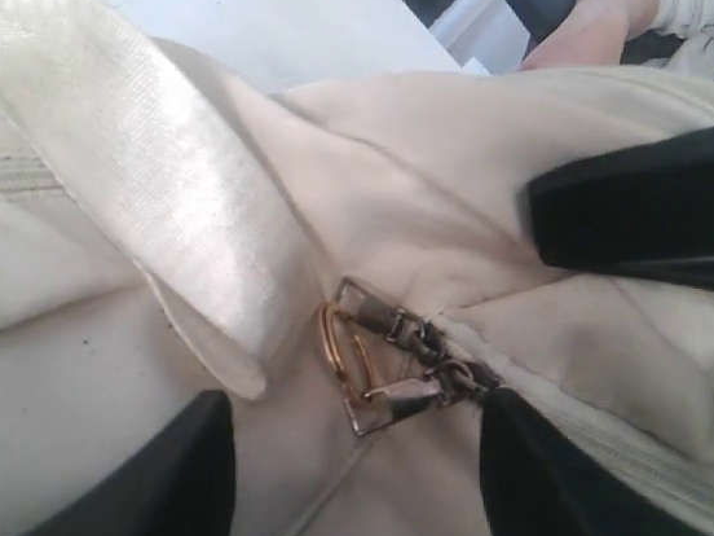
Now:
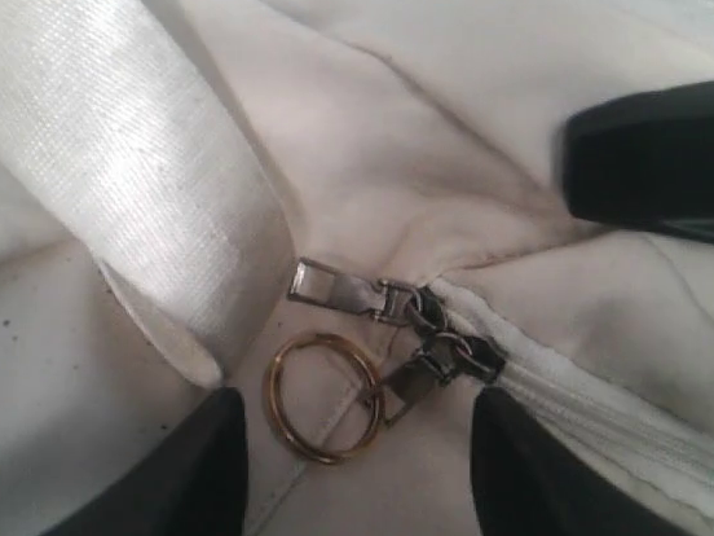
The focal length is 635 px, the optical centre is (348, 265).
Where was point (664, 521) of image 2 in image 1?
on the gripper
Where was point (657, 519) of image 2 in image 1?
on the gripper
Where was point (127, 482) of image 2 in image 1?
on the gripper
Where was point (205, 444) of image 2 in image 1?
on the gripper
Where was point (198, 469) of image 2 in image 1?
on the gripper
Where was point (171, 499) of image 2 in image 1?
on the gripper
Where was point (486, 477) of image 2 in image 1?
on the gripper
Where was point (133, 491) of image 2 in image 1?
on the gripper
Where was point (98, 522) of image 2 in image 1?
on the gripper
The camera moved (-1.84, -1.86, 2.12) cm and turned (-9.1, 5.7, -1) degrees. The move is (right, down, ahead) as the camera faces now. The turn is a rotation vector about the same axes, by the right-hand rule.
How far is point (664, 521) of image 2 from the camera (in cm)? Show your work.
Match in image 1: it moves with the camera, so can't triangulate
Depth by eye ≈ 7.6 cm
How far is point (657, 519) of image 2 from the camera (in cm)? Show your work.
Match in image 1: it moves with the camera, so can't triangulate
Depth by eye ≈ 7.6 cm
